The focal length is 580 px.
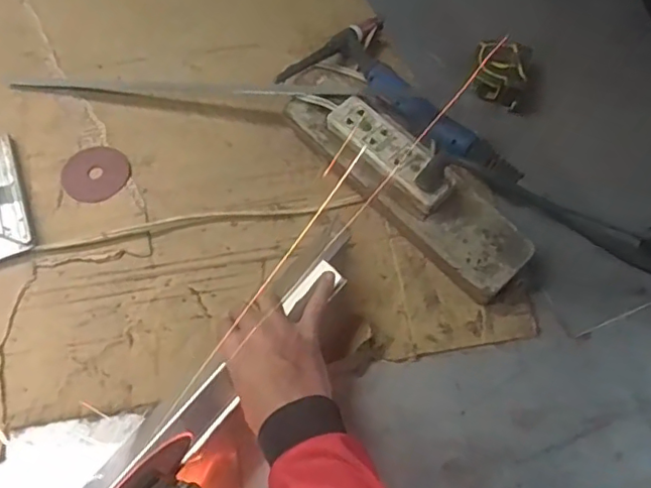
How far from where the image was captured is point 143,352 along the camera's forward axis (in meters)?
0.56

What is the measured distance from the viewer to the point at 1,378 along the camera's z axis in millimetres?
545

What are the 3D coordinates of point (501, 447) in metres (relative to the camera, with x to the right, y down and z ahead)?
(0.158, 0.182, 0.519)

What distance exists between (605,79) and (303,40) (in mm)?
360

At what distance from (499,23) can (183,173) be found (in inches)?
16.83

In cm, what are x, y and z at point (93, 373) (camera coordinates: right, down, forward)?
(-22.1, 12.3, 54.9)

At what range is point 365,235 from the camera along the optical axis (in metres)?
0.61

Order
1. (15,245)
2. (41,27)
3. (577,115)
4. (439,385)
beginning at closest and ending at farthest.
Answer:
1. (439,385)
2. (15,245)
3. (577,115)
4. (41,27)

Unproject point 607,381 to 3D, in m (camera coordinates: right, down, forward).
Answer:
(0.265, 0.130, 0.545)

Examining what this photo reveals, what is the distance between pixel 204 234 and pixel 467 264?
0.27m

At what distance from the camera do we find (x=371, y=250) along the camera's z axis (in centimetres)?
60.3

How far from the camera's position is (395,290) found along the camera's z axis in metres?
0.58

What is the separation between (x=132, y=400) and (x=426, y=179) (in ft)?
1.14

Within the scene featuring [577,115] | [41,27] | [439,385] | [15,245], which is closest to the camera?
[439,385]

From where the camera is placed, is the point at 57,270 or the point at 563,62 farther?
the point at 563,62

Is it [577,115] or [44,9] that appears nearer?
[577,115]

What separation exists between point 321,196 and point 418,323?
0.561 feet

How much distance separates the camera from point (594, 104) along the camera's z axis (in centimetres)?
65.4

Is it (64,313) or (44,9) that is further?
(44,9)

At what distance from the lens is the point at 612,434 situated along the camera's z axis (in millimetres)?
526

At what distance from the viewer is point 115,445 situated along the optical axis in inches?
20.64

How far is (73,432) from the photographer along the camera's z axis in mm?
528

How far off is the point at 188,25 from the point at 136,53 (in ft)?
0.25
